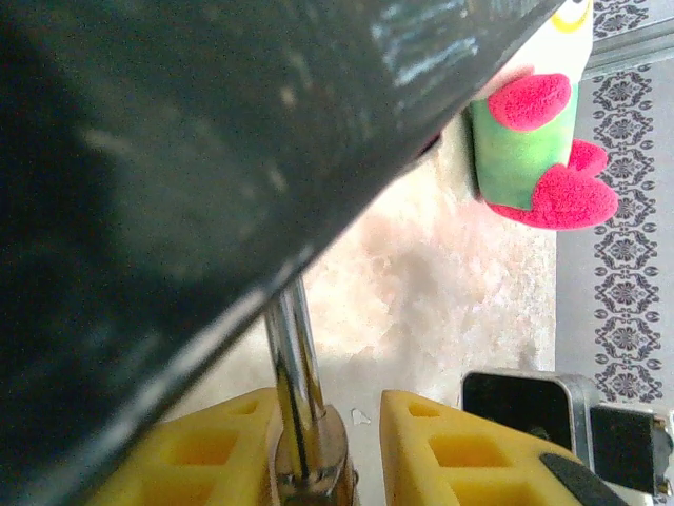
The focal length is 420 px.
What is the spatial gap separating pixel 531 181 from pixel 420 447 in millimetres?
227

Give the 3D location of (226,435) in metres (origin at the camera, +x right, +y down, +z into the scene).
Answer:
(-0.018, 0.031, 0.072)

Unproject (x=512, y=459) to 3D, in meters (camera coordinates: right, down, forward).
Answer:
(0.028, 0.031, 0.062)

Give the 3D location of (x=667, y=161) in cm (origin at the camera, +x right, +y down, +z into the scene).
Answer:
(45.6, -12.8, 55.4)

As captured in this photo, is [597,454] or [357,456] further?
[357,456]

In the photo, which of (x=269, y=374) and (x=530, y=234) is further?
(x=530, y=234)

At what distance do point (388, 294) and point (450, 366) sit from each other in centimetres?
9.0

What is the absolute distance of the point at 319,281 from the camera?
159 mm

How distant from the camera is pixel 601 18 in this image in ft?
1.874

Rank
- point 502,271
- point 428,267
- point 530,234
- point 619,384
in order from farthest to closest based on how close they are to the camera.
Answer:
point 619,384 → point 530,234 → point 502,271 → point 428,267

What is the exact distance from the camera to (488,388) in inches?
6.18

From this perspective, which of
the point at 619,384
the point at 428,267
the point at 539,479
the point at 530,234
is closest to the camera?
the point at 539,479

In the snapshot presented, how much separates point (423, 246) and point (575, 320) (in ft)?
1.512

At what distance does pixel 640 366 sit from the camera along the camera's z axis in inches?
20.54

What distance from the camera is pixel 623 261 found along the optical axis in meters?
0.557

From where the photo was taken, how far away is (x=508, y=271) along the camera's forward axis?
1.181ft

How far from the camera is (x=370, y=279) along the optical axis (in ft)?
0.615

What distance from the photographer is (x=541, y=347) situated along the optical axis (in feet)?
1.498

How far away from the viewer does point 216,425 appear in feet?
0.241

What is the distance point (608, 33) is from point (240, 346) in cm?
72.6

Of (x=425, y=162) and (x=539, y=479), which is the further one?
(x=425, y=162)

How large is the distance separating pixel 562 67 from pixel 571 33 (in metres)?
0.017
